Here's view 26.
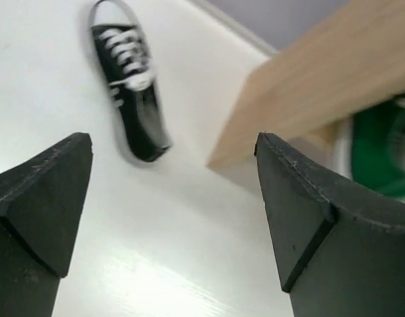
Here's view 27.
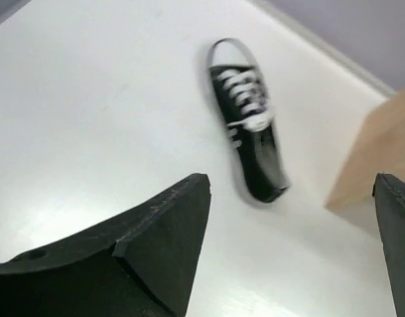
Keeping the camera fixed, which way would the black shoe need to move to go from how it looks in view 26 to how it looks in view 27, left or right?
right
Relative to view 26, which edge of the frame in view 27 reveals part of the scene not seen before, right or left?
left
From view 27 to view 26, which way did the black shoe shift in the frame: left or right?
left
